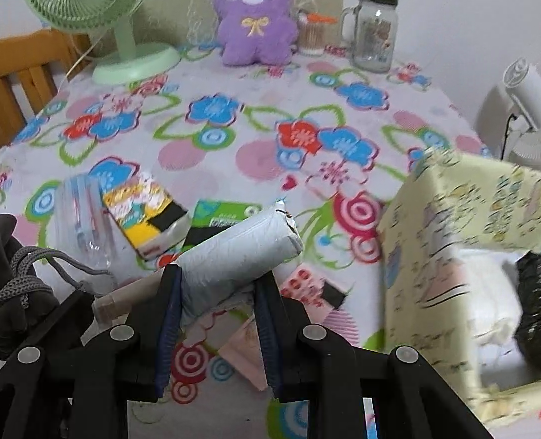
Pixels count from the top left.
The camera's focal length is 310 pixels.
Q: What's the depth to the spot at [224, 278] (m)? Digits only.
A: 0.108
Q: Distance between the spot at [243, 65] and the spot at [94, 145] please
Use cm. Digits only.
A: 28.6
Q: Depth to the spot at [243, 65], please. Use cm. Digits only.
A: 47.7
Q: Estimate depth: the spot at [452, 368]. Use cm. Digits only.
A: 10.5
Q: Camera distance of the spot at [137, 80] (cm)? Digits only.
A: 44.9
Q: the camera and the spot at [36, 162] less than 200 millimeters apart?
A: No.
